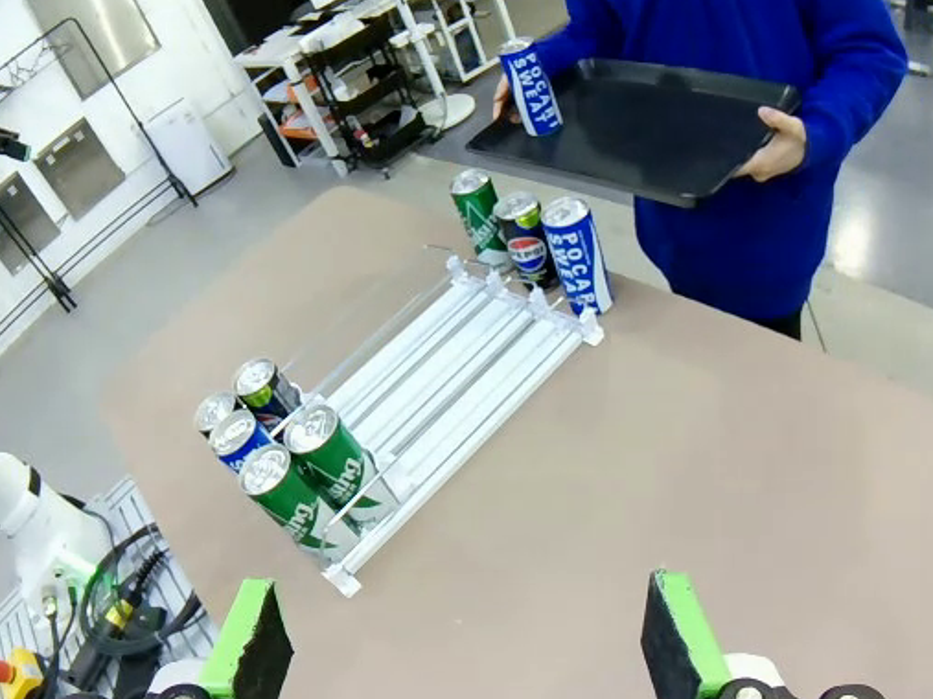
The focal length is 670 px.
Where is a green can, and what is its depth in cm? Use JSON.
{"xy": [472, 192], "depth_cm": 75.2}
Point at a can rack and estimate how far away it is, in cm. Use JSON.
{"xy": [472, 344], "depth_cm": 76.2}
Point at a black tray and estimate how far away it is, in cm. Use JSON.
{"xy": [652, 131], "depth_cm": 73.3}
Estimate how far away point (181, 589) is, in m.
0.862
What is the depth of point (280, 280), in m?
1.029
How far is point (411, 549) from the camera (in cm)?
61.1
